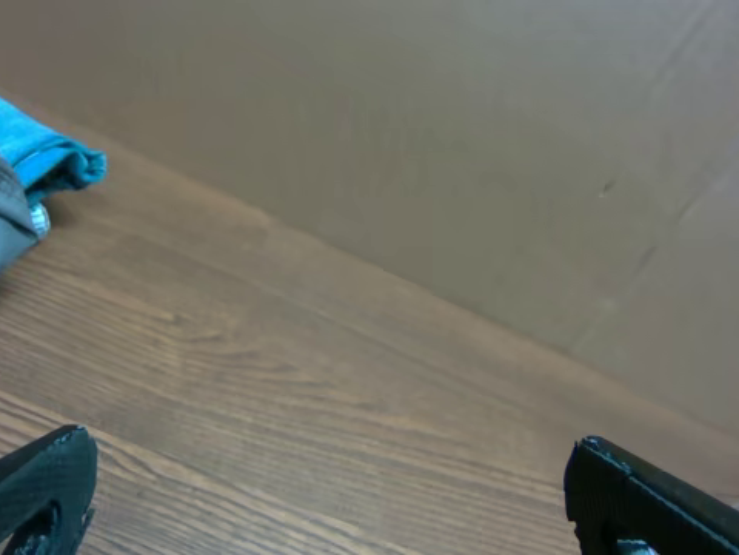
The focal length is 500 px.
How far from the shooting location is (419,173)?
0.596 metres

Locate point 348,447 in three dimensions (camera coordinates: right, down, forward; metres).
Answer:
(-0.016, 0.123, 0.360)

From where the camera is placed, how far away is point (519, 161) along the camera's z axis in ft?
1.933

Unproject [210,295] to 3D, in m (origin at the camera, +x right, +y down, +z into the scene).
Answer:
(-0.139, 0.015, 0.426)

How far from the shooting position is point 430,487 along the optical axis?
369mm

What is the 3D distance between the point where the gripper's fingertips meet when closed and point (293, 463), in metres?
0.251

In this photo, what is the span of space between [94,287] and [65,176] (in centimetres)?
8.8

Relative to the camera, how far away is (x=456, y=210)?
0.616 metres

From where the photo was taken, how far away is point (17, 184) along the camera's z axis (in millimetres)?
290

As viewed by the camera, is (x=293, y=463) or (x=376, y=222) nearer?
(x=293, y=463)

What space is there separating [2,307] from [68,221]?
0.125 meters

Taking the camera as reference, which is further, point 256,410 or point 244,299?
point 244,299

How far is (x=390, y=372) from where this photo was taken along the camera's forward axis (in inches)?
18.28

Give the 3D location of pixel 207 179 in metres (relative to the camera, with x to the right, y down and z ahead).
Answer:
(-0.200, -0.120, 0.601)

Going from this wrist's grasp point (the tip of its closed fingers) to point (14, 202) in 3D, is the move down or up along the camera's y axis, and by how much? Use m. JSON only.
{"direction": "up", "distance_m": 0.079}

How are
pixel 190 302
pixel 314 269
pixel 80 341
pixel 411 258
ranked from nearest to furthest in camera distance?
pixel 80 341 → pixel 190 302 → pixel 314 269 → pixel 411 258

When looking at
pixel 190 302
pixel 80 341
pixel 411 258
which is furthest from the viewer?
pixel 411 258

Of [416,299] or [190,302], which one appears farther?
[416,299]

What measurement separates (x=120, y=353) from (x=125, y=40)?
15.35 inches

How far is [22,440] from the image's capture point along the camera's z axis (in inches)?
9.82

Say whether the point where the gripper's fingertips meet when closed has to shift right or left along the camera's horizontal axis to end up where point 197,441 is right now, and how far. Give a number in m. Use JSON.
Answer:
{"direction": "left", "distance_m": 0.100}

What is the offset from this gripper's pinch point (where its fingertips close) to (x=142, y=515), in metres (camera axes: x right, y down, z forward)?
(-0.110, 0.089, 0.154)

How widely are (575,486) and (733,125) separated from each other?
2.073ft

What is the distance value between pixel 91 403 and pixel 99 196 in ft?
0.830

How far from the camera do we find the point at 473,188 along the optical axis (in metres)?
0.604

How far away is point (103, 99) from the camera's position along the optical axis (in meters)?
0.563

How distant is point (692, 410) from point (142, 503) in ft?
2.524
